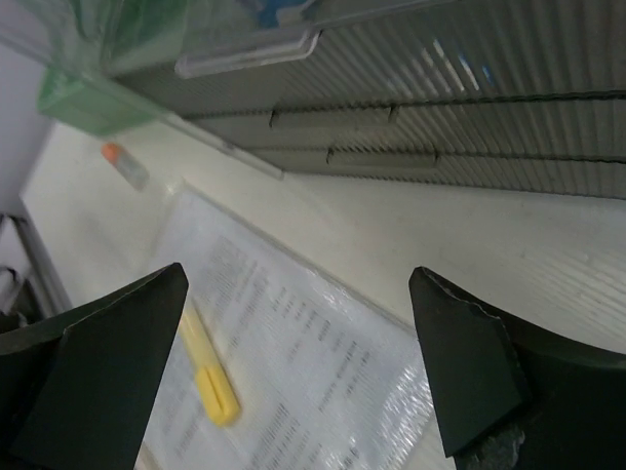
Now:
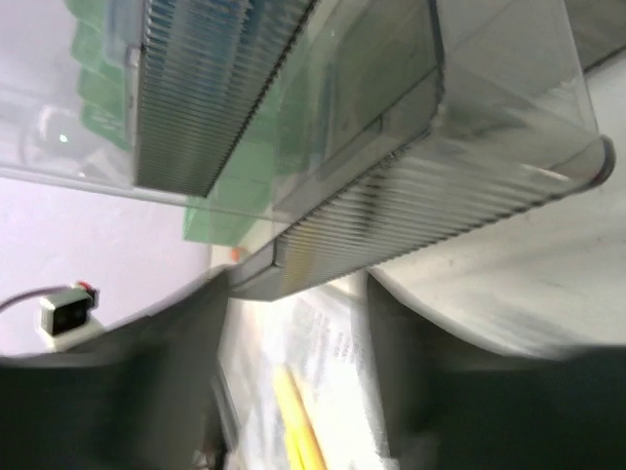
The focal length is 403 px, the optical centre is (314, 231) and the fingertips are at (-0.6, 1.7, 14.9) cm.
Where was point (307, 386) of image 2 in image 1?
[224, 328]
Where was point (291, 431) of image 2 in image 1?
[205, 370]
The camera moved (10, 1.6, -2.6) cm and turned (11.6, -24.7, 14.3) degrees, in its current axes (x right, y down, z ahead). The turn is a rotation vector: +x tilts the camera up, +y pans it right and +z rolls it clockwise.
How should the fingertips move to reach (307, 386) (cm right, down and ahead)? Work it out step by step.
Same point in image 1: (224, 328)
Lens distortion: small
With the camera's turn undone = (224, 328) rotated by (-11.6, 24.7, -14.3) degrees = (440, 421)
Disparity in x = 440 − 307 = 133 px
Pixels from centre = 440 − 314 = 126 px
Depth = (focal length × move right − pixels from centre × move ahead) ÷ disparity = (403 × 10 − 126 × (-2.6)) ÷ 133 = (4030 − (-327.6)) ÷ 133 = 4357.6 ÷ 133 = 32.8 cm
Right of the camera = (x − centre x) × depth ÷ focal length = (307 − 314) × 32.8 ÷ 403 = -0.6 cm
Down from the camera = (y − centre y) × depth ÷ focal length = (386 − 231) × 32.8 ÷ 403 = 12.6 cm
Offset = (right, down, depth) − fingertips = (-0.6, 12.6, 32.8) − (-0.6, 1.7, 14.9) = (0.0, 10.9, 17.9) cm
Between the fingers? no
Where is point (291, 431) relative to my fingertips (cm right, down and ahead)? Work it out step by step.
Same point in image 1: (205, 370)
Lens distortion: small
With the camera's turn undone = (205, 370) rotated by (-11.6, 24.7, -14.3) degrees = (431, 472)
Disparity in x = 431 − 291 = 140 px
Pixels from centre = 431 − 314 = 117 px
Depth = (focal length × move right − pixels from centre × move ahead) ÷ disparity = (403 × 10 − 117 × (-2.6)) ÷ 140 = (4030 − (-304.2)) ÷ 140 = 4334.2 ÷ 140 = 31.0 cm
Right of the camera = (x − centre x) × depth ÷ focal length = (291 − 314) × 31.0 ÷ 403 = -1.8 cm
Down from the camera = (y − centre y) × depth ÷ focal length = (431 − 231) × 31.0 ÷ 403 = 15.4 cm
Offset = (right, down, depth) − fingertips = (-1.8, 15.4, 31.0) − (-0.6, 1.7, 14.9) = (-1.2, 13.7, 16.1) cm
Between the fingers? no
